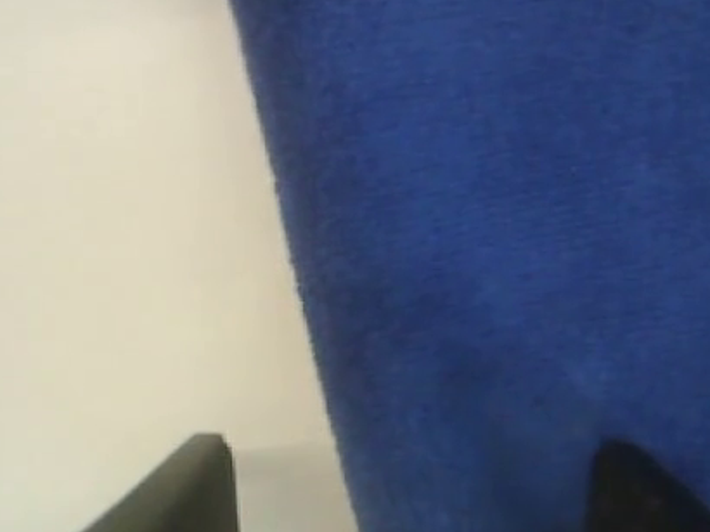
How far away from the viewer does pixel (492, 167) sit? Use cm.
Somewhere near 11.0 cm.

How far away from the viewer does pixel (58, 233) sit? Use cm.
Somewhere near 12.8 cm.

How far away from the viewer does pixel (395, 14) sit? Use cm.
Somewhere near 10.5 cm.

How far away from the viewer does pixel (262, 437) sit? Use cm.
Somewhere near 12.7 cm.

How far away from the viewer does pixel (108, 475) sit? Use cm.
Somewhere near 13.2 cm.

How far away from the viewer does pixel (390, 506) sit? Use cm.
Somewhere near 11.4 cm.

